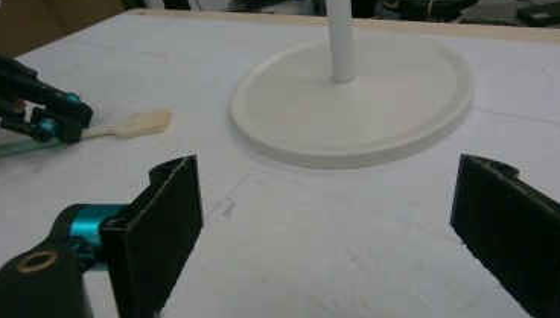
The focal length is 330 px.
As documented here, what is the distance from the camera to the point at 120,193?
248 mm

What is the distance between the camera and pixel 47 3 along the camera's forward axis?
1.595 m

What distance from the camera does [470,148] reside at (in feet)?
0.695

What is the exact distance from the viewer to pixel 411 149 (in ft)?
0.705

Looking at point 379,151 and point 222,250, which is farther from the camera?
point 379,151

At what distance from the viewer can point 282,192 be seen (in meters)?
0.216

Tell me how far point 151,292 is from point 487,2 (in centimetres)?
259.8

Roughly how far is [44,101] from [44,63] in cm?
29.7

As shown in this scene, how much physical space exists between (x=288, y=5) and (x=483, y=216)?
284.8cm

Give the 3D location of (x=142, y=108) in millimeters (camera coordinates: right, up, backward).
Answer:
(-143, 52, -350)

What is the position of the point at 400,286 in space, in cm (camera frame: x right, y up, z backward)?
(5.7, -6.0, -15.3)

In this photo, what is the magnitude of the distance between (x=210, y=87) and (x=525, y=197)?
1.061ft

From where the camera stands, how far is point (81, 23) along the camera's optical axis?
1714 millimetres

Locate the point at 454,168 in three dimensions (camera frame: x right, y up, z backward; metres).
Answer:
(0.109, -0.006, -0.202)

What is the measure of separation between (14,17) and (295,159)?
188.1cm

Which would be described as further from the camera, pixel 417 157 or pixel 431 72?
pixel 431 72

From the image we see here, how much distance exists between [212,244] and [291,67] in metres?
0.201

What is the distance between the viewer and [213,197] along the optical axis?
0.739 ft

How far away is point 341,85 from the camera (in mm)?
281

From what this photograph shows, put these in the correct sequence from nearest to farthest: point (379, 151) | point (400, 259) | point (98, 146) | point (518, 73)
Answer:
point (400, 259), point (379, 151), point (518, 73), point (98, 146)

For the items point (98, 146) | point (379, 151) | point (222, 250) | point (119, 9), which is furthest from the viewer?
point (119, 9)

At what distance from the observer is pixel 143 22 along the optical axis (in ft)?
2.062

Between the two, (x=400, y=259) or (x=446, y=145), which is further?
(x=446, y=145)
